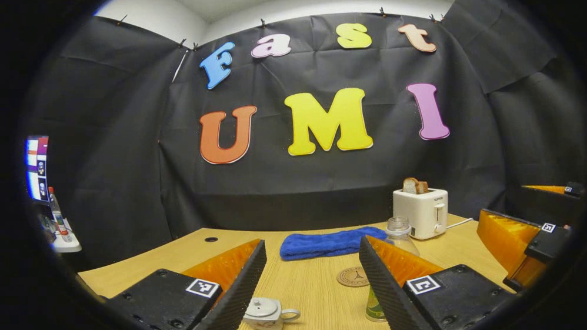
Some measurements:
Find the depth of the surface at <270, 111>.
804 millimeters.

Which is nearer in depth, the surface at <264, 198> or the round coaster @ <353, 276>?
The round coaster @ <353, 276>.

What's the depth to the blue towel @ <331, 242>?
484 millimeters.

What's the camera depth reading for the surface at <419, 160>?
632 millimeters.

